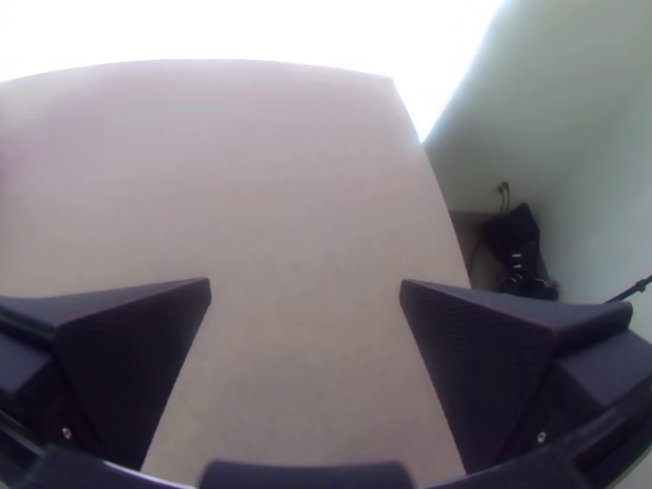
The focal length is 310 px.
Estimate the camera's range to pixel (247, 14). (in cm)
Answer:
That's 55.9 cm.
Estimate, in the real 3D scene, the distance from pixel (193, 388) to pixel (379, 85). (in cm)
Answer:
It's about 55.3 cm.
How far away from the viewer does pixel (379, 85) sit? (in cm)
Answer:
51.9 cm from the camera.
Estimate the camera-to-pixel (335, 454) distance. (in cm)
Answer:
Pixel (335, 454) sits about 24.2 cm away.
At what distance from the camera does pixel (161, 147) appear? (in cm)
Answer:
35.1 cm or so.
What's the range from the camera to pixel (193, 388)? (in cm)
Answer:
Depth: 24.2 cm.
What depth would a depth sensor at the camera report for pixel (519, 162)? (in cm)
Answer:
I'd estimate 111.6 cm.
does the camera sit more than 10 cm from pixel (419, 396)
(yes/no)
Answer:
Yes.
